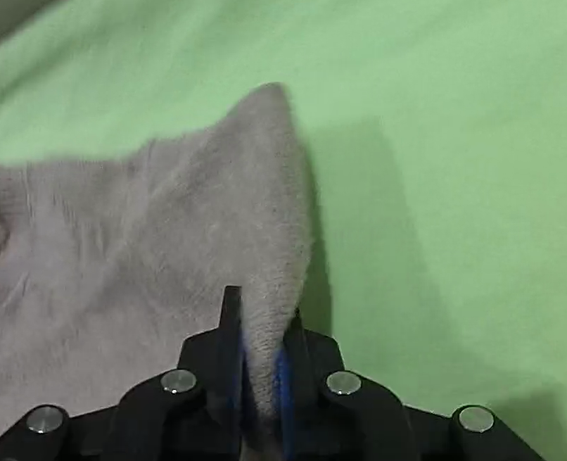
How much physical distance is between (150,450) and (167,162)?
0.538 feet

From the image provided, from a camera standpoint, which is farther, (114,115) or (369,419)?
(114,115)

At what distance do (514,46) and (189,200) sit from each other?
0.583ft

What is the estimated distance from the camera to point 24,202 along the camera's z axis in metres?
0.23

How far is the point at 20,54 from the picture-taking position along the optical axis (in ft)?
0.94

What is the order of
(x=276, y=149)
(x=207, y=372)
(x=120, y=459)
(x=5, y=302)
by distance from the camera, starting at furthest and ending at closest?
(x=5, y=302) > (x=276, y=149) > (x=207, y=372) > (x=120, y=459)

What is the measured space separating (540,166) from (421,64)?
3.06 inches

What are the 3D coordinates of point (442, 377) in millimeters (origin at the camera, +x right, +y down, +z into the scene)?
(61, 57, 153)

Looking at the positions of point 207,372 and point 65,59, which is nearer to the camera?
point 207,372

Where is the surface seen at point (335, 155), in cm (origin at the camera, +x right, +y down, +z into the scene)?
(2.4, -3.4, 19.6)

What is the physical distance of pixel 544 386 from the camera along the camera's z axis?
139 mm

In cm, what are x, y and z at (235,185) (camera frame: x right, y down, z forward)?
(-2.0, -1.8, 17.7)

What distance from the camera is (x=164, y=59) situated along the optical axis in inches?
9.74

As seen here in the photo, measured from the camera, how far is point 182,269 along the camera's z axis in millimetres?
184

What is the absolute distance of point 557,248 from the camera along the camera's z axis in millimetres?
154

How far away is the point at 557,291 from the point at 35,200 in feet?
0.90

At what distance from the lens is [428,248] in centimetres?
17.2

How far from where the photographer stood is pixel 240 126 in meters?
0.18

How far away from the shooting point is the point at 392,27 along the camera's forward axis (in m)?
0.21

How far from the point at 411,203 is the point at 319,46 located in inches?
4.04

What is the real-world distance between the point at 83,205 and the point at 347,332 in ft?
0.50

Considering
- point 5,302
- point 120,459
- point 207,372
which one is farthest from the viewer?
point 5,302

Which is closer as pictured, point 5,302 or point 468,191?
point 468,191
